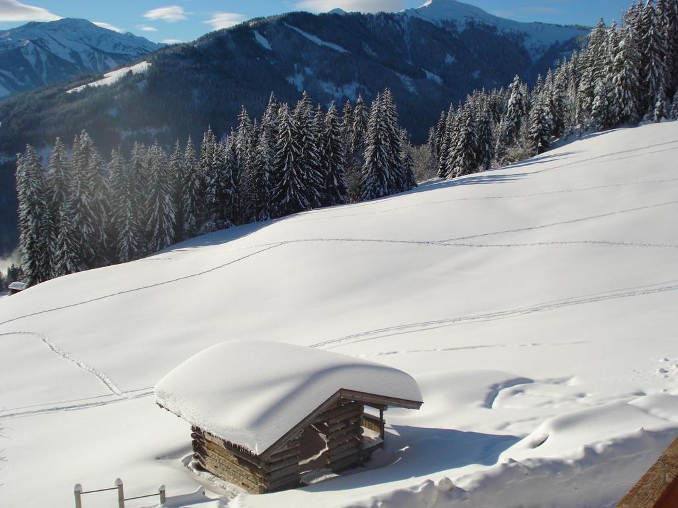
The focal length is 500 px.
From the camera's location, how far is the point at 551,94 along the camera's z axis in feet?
190

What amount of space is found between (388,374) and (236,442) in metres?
3.09

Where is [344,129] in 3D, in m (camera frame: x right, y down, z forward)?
(0.71, -15.71, 62.97)

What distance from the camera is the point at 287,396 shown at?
333 inches

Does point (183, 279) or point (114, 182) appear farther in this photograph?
point (114, 182)

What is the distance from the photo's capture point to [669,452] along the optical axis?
219cm

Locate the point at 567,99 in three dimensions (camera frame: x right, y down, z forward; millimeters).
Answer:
(35121, -23805, 76625)

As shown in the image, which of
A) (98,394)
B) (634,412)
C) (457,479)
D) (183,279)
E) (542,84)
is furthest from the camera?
(542,84)

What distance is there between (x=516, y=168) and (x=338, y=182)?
61.5ft

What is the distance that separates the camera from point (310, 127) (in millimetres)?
50938

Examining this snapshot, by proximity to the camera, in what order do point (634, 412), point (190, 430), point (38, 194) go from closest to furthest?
point (634, 412) → point (190, 430) → point (38, 194)

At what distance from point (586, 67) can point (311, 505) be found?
70.1 m

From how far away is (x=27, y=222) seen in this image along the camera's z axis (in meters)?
46.9

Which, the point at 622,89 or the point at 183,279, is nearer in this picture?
the point at 183,279

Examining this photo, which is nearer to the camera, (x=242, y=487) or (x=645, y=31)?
(x=242, y=487)

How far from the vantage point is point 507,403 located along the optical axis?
1095 centimetres

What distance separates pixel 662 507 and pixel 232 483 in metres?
8.87

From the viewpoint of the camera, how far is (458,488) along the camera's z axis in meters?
6.50

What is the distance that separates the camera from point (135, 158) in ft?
174

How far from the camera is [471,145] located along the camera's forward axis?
2359 inches

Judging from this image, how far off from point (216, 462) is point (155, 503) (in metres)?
1.55

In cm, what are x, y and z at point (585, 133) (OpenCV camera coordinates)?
(2796, -1362, 5641)

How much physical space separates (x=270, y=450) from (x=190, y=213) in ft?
165
